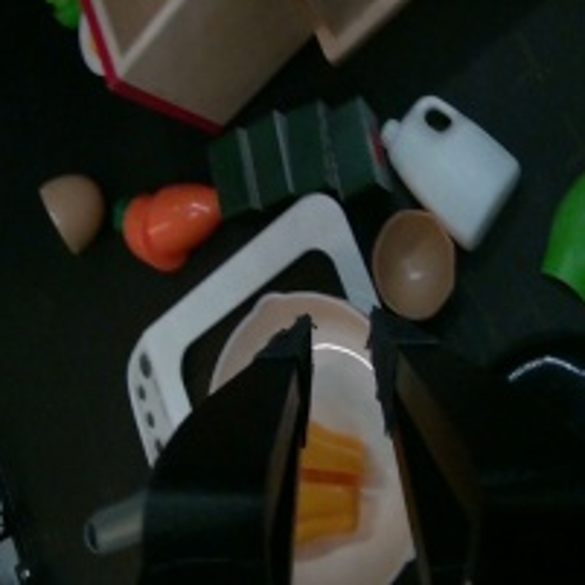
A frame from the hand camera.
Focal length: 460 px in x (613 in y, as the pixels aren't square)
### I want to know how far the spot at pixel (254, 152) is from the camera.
26.3 cm

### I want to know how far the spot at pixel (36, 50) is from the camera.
39.3 cm

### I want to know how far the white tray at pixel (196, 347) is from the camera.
30.5 cm

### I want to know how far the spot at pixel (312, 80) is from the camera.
28.3 cm

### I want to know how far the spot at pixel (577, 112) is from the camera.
22.0 cm

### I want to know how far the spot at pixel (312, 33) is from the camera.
27.9 cm

